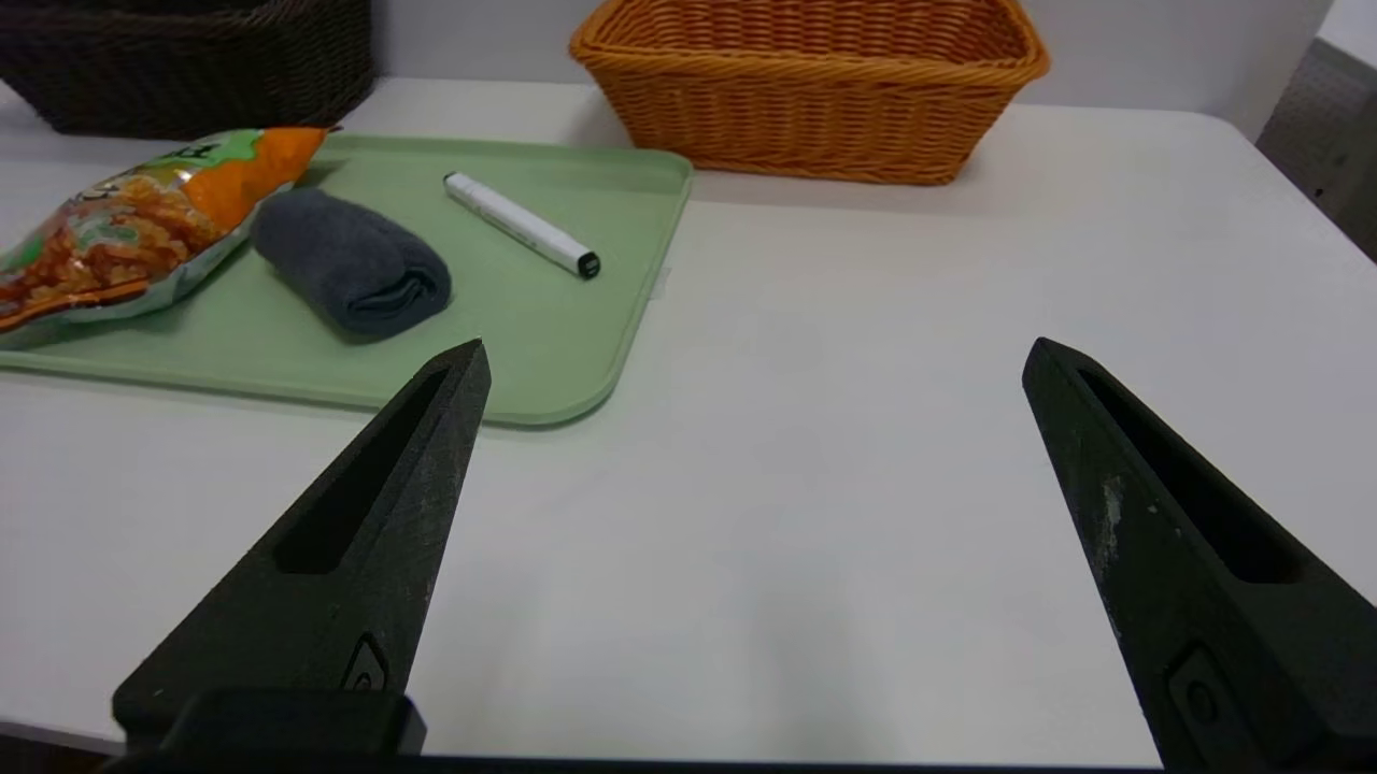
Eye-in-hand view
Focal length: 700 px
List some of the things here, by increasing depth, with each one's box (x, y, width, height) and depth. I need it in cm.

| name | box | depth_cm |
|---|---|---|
| dark gray rolled towel | [251, 189, 200, 147] | 32.9 |
| orange snack bag | [0, 128, 326, 205] | 34.4 |
| green tray | [0, 134, 692, 291] | 34.4 |
| brown wicker basket | [570, 0, 480, 184] | 40.4 |
| white marker pen | [443, 172, 157, 108] | 40.8 |
| brown wicker basket | [0, 0, 375, 139] | 48.7 |

